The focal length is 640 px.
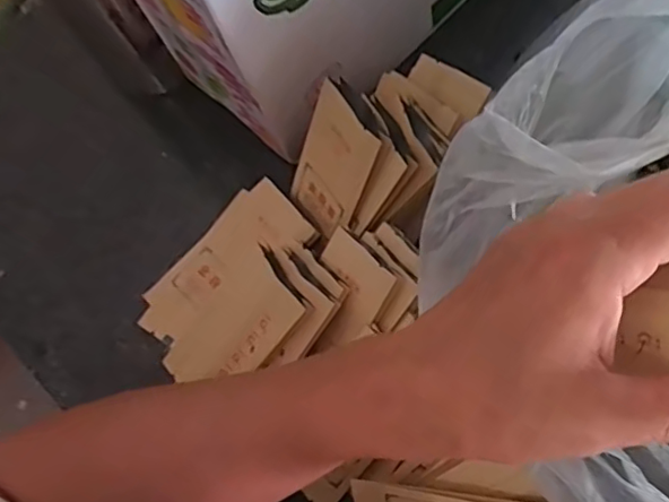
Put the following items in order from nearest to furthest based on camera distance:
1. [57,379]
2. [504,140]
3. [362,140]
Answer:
[504,140], [362,140], [57,379]

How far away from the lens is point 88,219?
478 millimetres

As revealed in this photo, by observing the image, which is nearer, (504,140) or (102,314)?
(504,140)

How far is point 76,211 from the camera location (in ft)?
1.575

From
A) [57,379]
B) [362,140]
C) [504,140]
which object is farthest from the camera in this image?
[57,379]

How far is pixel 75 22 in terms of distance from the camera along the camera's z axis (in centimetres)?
46.1

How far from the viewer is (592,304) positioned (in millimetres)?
176

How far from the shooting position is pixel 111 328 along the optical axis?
448 mm

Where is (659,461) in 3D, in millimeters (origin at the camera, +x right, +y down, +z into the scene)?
(123, 80, 215)

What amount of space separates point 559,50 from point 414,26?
208mm

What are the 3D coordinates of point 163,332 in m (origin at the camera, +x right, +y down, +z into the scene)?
(-0.104, 0.056, 0.436)

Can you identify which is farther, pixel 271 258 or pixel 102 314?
pixel 102 314

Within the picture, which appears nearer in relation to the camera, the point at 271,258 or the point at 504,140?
the point at 504,140

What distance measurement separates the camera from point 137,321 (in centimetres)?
44.3

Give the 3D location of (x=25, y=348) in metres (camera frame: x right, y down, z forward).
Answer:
(-0.190, 0.067, 0.454)

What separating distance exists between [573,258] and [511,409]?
50 millimetres

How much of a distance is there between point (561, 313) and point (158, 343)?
31.3 centimetres

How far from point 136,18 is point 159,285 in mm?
163

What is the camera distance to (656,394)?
179 mm

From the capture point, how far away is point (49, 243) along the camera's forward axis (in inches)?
18.60

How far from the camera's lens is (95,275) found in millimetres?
465

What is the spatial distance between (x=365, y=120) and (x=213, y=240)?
0.139 meters

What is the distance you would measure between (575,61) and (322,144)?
0.158 meters
